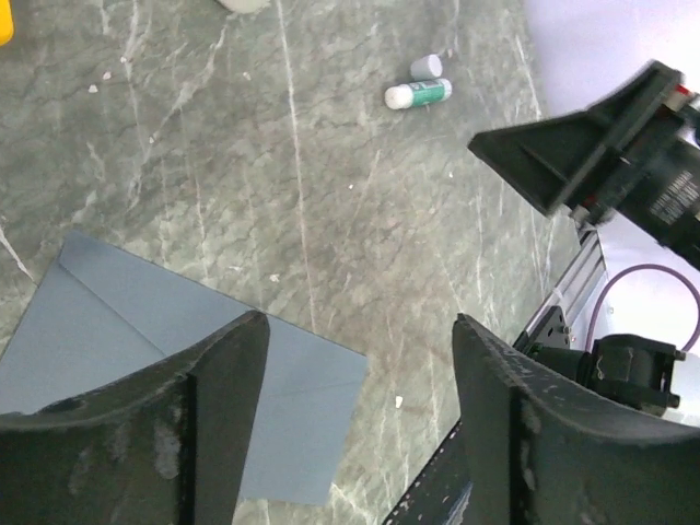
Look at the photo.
So how far is the surface at (429, 304) from the surface at (552, 27) (inches)? Answer in JSON.
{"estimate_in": 17.6}

How far back from the lens is the surface at (429, 304) (inches)? Answer in JSON.
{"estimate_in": 16.8}

I need to know if the surface at (341, 456) is closer than 20 inches to the camera. Answer in JSON.
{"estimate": true}

does the surface at (552, 27) sit further than 16 inches away from the lens
Answer in JSON.
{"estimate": true}

